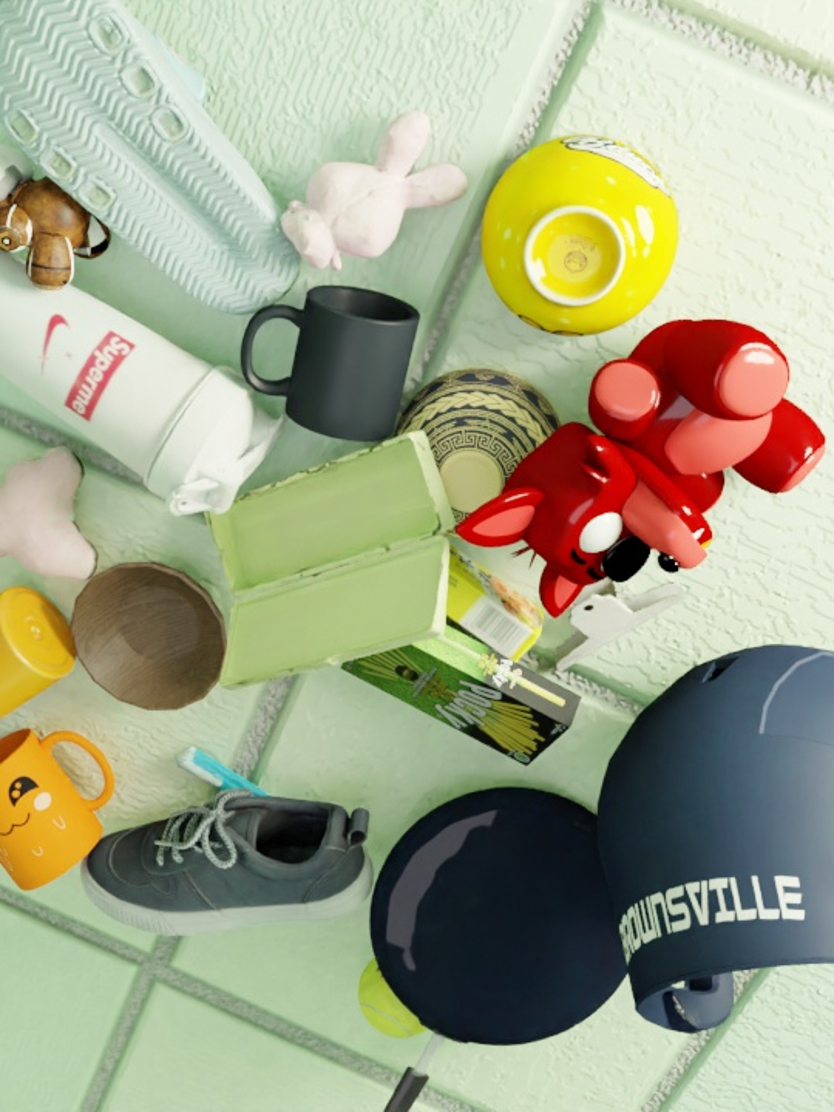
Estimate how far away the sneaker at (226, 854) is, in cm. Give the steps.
Edges: (82, 878), (366, 841)
Real span parallel to the image plane ≈ 20.9 cm
Span in the image = √((366 - 82)² + (878 - 841)²) = 286 px
Focal length ≈ 1420 px
Depth = focal length × real span / span in the image = 1420 × 20.9 / 286 = 103.8 cm
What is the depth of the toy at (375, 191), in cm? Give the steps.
Edges: (280, 228), (432, 128)
Real span parallel to the image plane ≈ 11.0 cm
Span in the image = √((432 - 280)² + (228 - 128)²) = 182 px
Depth = focal length × real span / span in the image = 1420 × 11.0 / 182 = 85.8 cm
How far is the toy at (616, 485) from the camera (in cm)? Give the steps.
Edges: (481, 546), (754, 327)
Real span parallel to the image plane ≈ 20.6 cm
Span in the image = √((754 - 481)² + (546 - 327)²) = 350 px
Depth = focal length × real span / span in the image = 1420 × 20.6 / 350 = 83.6 cm
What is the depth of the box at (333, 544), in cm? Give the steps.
Edges: (226, 586), (454, 520)
Real span parallel to the image plane ≈ 15.3 cm
Span in the image = √((454 - 226)² + (586 - 520)²) = 237 px
Depth = focal length × real span / span in the image = 1420 × 15.3 / 237 = 91.7 cm
